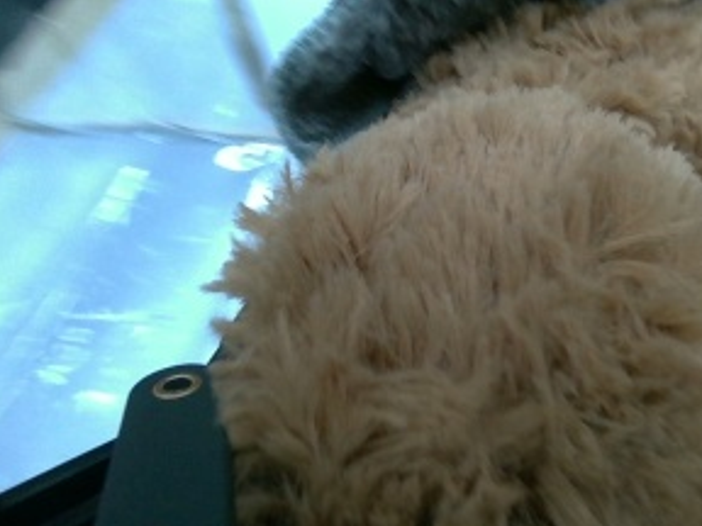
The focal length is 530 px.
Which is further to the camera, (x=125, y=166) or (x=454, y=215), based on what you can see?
(x=125, y=166)

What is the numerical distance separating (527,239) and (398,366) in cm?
2.5

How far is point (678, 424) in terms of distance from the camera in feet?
0.191

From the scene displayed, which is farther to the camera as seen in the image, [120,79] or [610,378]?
[120,79]

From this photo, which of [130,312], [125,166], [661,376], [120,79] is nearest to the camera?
[661,376]

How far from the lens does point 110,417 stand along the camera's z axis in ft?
0.768

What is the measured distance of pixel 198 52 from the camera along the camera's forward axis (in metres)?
0.355

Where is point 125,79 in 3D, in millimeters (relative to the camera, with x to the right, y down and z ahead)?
(-140, -116, 349)

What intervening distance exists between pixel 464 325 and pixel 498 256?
11mm

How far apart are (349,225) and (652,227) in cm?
4.2

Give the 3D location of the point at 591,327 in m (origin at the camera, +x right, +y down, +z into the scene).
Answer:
(0.030, 0.008, 0.063)

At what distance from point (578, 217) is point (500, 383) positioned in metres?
0.026

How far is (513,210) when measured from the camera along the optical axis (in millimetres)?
74

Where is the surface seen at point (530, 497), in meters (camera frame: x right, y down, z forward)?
(0.020, 0.026, 0.057)

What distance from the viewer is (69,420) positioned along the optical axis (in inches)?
9.38

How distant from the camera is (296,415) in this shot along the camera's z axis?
0.216ft

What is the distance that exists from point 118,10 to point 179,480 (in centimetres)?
42.5

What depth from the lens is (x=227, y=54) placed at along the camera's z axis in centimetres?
34.8

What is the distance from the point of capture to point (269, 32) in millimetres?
353

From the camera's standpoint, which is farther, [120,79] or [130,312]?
[120,79]

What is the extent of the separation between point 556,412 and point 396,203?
1.42 inches

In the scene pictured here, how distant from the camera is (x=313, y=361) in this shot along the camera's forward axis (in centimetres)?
6.9

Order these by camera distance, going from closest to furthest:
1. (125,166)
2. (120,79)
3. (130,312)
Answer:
(130,312) < (125,166) < (120,79)
